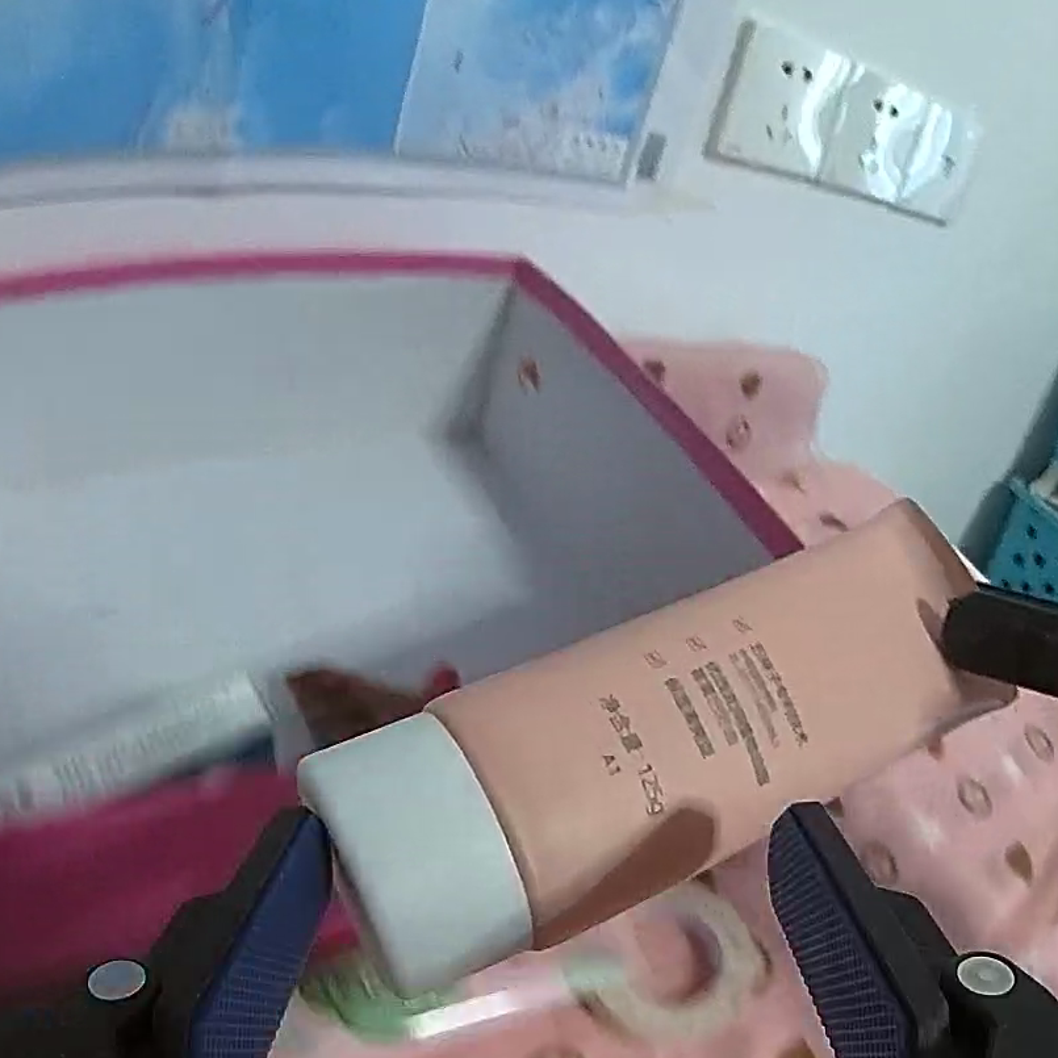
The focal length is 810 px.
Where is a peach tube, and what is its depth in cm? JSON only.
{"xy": [560, 787], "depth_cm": 12.9}
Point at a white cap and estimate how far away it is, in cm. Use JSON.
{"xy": [429, 865], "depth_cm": 11.1}
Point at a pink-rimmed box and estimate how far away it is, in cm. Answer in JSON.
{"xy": [78, 497], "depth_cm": 31.8}
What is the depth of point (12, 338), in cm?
26.0
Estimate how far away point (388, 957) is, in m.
0.113
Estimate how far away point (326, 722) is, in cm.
25.4
